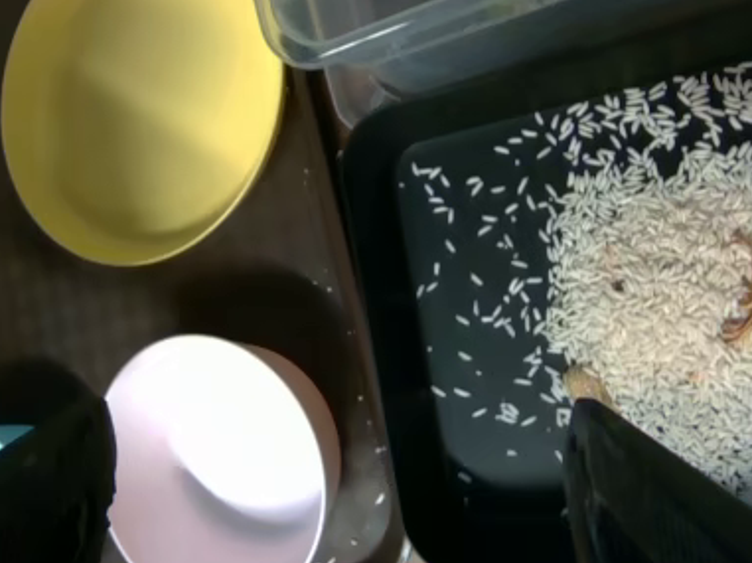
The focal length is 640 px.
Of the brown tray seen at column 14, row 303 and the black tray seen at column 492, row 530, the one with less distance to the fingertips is the black tray.
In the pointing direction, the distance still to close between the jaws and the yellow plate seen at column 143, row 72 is two hundred eighty-five millimetres.
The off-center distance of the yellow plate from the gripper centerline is one hundred seven millimetres left.
